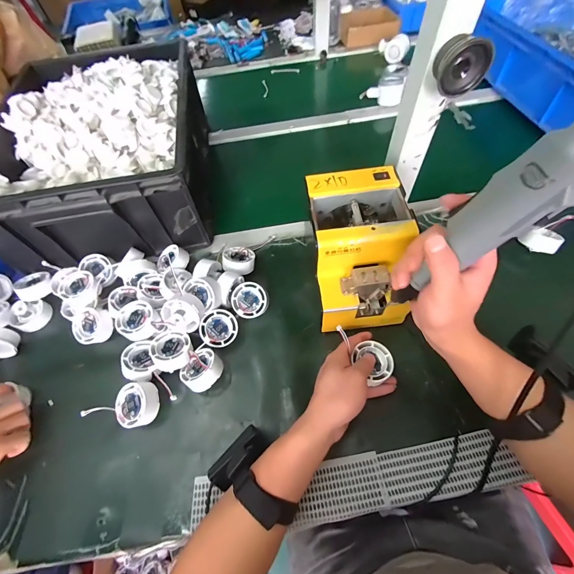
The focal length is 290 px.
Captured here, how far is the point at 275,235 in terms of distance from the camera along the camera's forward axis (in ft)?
1.790

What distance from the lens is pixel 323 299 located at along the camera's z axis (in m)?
0.388

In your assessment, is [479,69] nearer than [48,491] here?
Yes

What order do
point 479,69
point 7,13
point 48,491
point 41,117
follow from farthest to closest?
point 7,13 > point 41,117 > point 48,491 > point 479,69

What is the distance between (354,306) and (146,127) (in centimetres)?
47.3

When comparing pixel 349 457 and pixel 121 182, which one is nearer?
pixel 349 457

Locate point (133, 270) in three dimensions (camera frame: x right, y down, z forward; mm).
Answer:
(-248, -27, 477)

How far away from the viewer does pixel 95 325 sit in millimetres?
450

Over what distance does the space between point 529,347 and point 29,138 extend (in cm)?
82.8

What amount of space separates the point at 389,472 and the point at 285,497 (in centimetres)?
13.4

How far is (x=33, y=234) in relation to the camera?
453 mm

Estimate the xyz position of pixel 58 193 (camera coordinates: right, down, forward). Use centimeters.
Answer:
(-31.2, -12.7, 40.2)

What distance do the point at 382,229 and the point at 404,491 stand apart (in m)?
0.304

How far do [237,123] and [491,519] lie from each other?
1208 mm

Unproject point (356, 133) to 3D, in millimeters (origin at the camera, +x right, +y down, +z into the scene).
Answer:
(224, -496, 951)

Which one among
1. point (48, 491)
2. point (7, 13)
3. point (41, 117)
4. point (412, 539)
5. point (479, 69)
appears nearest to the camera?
point (479, 69)

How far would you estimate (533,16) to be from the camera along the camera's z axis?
2.337 feet

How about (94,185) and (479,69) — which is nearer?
(479,69)

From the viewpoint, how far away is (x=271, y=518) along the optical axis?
282mm

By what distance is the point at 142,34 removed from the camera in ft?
3.625

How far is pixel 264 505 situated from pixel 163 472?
0.159 meters

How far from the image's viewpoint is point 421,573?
338mm

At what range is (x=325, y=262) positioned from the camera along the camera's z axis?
391mm
